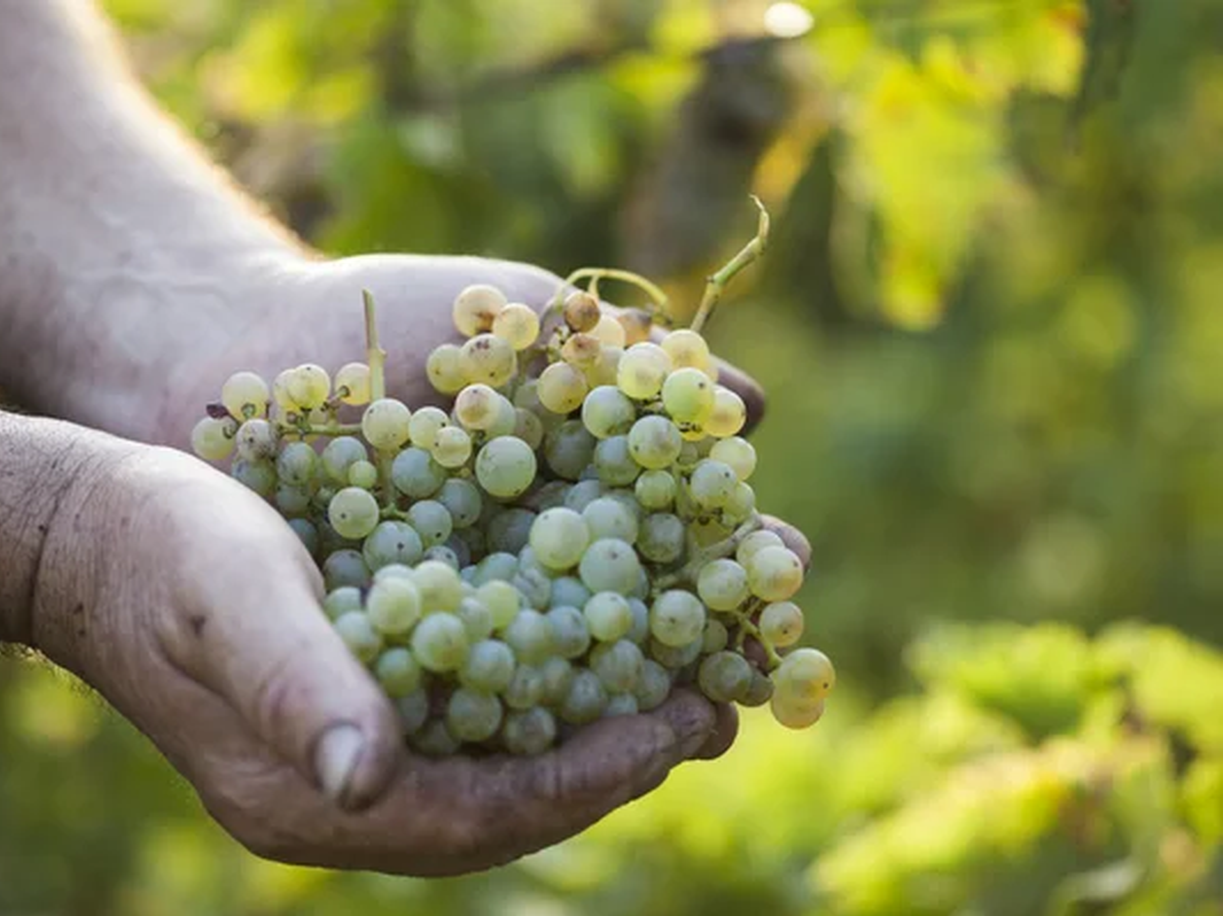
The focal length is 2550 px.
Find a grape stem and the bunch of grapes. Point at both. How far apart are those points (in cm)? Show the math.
Grape stem: at (733, 269), depth ≈ 63.7 cm
Bunch of grapes: at (538, 522), depth ≈ 58.2 cm
Gap in the image plane ≈ 7.9 cm
Depth gap = 63.7 - 58.2 = 5.5 cm
Distance = sqrt(gap in the image plane^2 + depth gap^2) = sqrt(7.9^2 + 5.5^2) = 9.6 cm
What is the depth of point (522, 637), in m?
0.563
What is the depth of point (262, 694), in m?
0.534
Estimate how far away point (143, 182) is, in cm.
78.8
